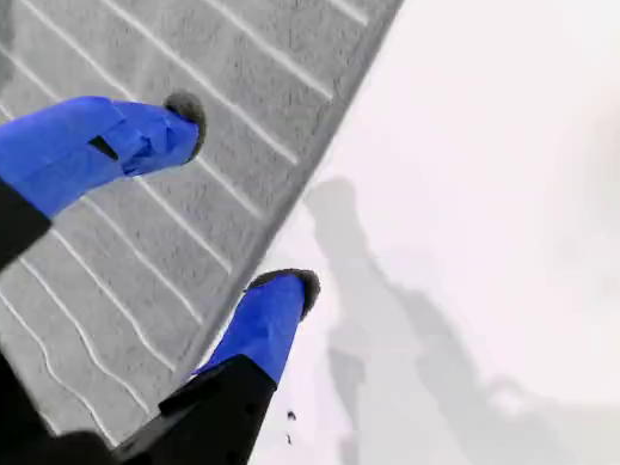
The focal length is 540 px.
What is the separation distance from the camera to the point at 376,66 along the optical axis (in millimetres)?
173

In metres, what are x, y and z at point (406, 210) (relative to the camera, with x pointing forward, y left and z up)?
(0.174, -0.032, 0.007)

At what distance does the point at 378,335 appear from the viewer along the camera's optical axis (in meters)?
0.182

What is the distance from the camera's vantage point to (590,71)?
0.142m

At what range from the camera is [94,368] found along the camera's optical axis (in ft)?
0.830

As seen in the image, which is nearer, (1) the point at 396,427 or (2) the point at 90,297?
(1) the point at 396,427

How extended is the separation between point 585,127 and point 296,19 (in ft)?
0.325

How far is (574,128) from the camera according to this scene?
0.475 feet

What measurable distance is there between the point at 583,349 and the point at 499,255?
34 mm

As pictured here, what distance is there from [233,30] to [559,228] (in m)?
0.131

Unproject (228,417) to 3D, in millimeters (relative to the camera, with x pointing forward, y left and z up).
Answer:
(92, 13, -31)

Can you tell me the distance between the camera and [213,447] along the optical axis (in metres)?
0.086

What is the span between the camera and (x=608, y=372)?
0.476 feet

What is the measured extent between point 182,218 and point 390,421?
112mm

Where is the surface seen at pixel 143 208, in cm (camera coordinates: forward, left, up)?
(23.1, 7.0, 1.0)

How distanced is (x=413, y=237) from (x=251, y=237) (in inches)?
2.54

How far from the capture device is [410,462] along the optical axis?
6.99 inches

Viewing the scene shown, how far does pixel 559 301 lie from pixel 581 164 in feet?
0.128

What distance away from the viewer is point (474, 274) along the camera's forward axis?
163 millimetres

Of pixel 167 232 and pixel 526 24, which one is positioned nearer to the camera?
pixel 526 24
